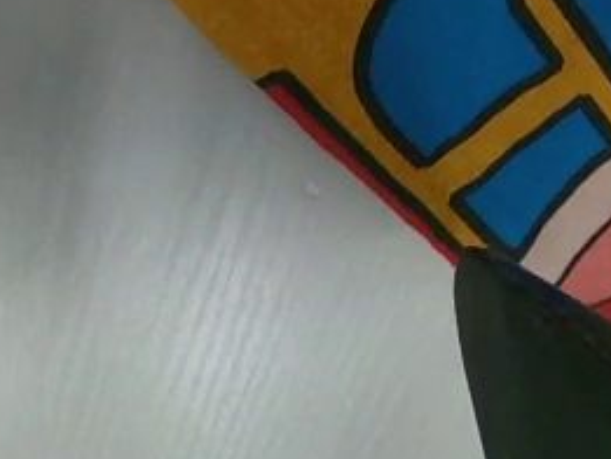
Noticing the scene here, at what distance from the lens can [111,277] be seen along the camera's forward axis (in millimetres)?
153

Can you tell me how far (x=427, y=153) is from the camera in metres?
0.15

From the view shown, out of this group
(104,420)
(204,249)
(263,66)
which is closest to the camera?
(263,66)

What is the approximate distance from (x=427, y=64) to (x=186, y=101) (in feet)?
0.12

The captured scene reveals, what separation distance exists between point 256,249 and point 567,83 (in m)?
0.06

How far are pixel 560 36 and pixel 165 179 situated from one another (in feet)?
0.20

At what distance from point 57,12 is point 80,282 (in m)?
0.05

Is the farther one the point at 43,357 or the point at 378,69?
the point at 43,357

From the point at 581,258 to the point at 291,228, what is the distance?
56 mm

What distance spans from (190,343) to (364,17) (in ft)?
0.24

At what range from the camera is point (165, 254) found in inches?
5.98

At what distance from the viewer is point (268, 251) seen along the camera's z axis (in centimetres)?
15.7

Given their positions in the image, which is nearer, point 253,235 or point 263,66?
point 263,66

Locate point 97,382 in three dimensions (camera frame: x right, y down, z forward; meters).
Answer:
(-0.039, 0.029, 0.172)

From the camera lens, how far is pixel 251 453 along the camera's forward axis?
199 mm

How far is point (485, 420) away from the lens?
0.455 ft

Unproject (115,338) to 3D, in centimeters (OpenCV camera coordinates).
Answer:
(-3.4, 1.9, 16.4)

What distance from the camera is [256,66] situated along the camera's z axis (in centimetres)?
12.9

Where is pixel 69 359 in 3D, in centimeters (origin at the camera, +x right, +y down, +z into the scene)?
(-4.3, 2.4, 16.5)

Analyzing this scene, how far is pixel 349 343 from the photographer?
17.9 centimetres

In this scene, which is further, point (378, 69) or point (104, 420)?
point (104, 420)

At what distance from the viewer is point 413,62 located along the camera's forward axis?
134mm

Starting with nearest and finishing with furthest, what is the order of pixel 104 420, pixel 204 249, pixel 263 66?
pixel 263 66, pixel 204 249, pixel 104 420
